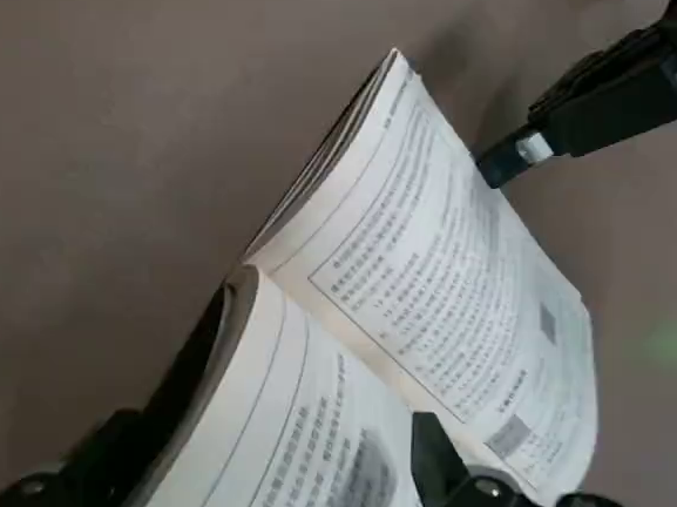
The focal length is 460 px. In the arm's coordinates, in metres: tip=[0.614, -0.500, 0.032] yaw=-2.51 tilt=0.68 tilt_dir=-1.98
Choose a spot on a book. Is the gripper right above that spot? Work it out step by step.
Book: pixel (394, 292)
Where the gripper would land: (280, 417)
Error right in the picture ≈ 0.056 m
Error up in the picture ≈ 0.048 m
Picture right, in the arm's axes = (cos(yaw), sin(yaw)) = (cos(-2.51), sin(-2.51)) = (-0.807, -0.590)
Picture up, in the arm's axes = (-sin(yaw), cos(yaw)) = (0.590, -0.807)
Move = error right * picture right + error up * picture up = 0.056 * (-0.807, -0.590) + 0.048 * (0.590, -0.807) = (-0.017, -0.072) m
New position = tip + move = (0.614, -0.500) + (-0.017, -0.072) = (0.597, -0.572) m
Length of the move = sqrt((-0.017)^2 + (-0.072)^2) = 0.074 m
Lined up (within 0.02 m)? 0.074 >= 0.02, so no
